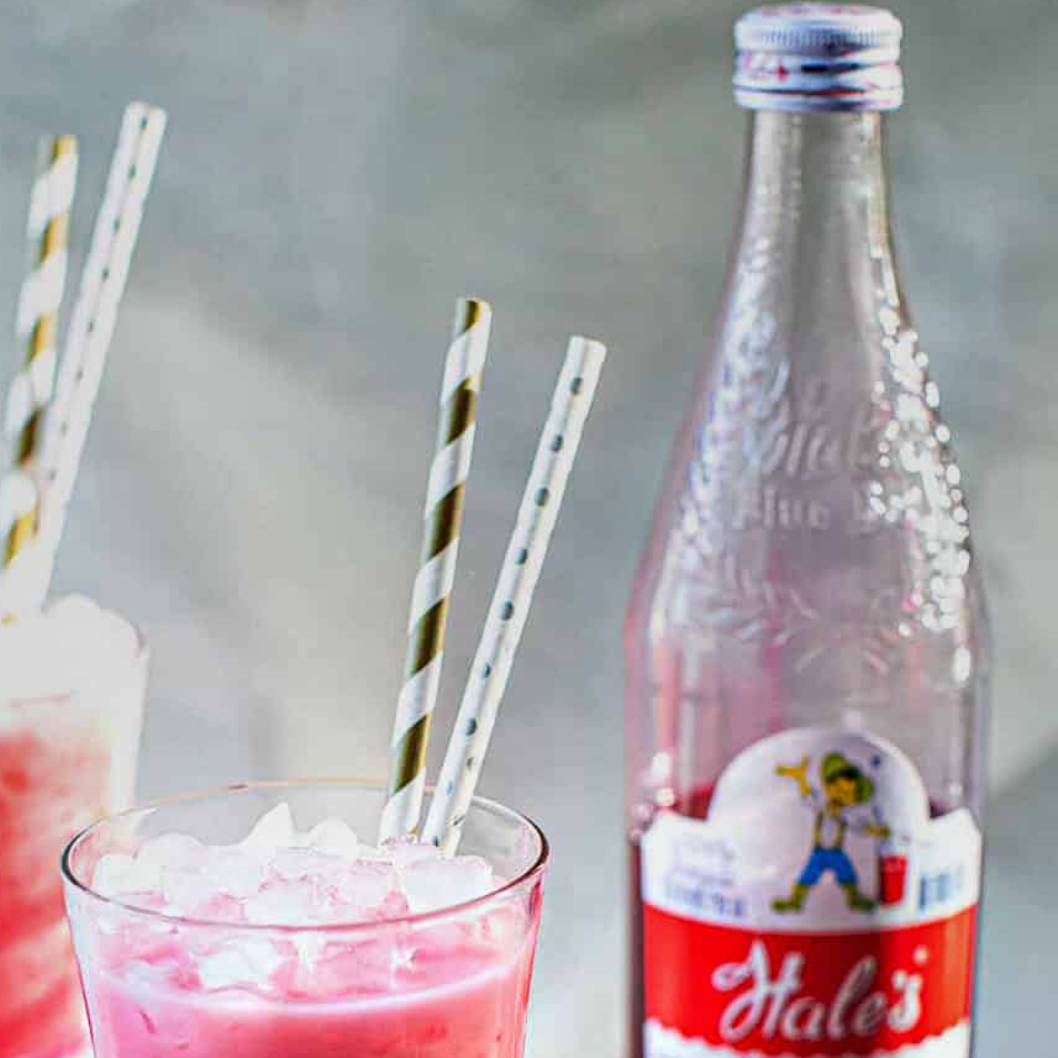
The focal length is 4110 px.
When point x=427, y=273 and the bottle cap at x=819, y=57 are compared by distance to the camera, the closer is the bottle cap at x=819, y=57.
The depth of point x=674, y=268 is 1001mm.
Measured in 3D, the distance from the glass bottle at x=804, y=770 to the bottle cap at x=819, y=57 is 138mm.
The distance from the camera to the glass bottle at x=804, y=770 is 821mm.
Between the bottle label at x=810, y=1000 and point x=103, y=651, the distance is 171mm.
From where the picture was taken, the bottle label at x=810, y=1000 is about 837mm away.
